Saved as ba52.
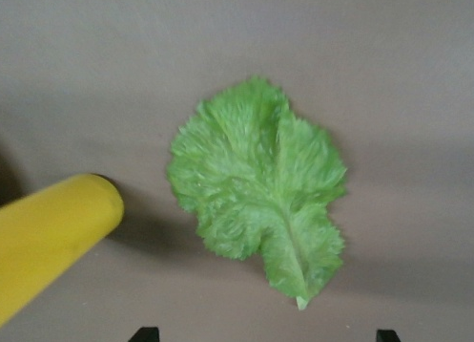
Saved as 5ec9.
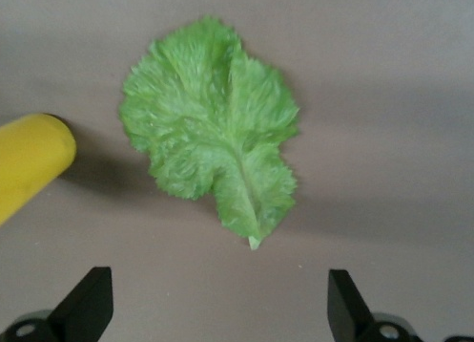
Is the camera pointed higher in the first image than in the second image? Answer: Yes.
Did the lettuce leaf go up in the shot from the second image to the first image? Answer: No.
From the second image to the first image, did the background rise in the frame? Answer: No.
